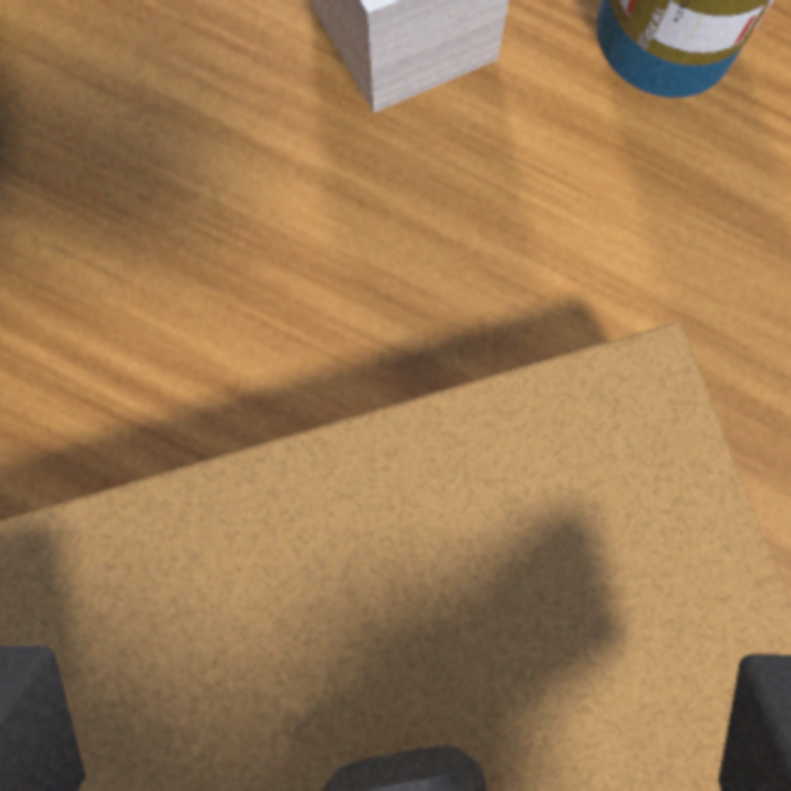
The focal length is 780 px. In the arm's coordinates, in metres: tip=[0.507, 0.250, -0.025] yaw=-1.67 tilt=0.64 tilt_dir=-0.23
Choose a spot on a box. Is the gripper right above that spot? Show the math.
Box: pixel (403, 592)
Spot straight below the gripper: (401, 680)
Error right in the image ≈ -0.001 m
Error up in the image ≈ 0.016 m
Image right, in the arm's axes = (cos(yaw), sin(yaw)) = (cos(-1.67), sin(-1.67)) = (-0.099, -0.995)
Image up, in the arm's axes = (-sin(yaw), cos(yaw)) = (0.995, -0.099)
Move = error right × image right + error up × image up = -0.001 × (-0.099, -0.995) + 0.016 × (0.995, -0.099) = (0.016, -0.001) m
New position = tip + move = (0.507, 0.250) + (0.016, -0.001) = (0.523, 0.249) m
Distance to move = √(0.016² + (-0.001)²) = 0.016 m
Lined up (within 0.02 m)? 0.016 < 0.02, so yes
